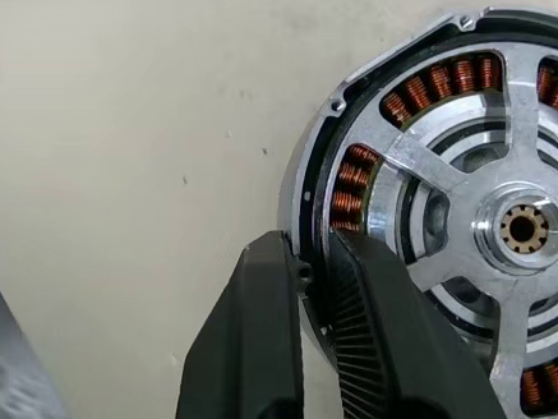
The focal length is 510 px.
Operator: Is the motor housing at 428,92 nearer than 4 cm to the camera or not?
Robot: no
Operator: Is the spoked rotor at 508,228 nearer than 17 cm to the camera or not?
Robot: yes
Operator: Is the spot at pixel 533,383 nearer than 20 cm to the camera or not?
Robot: yes
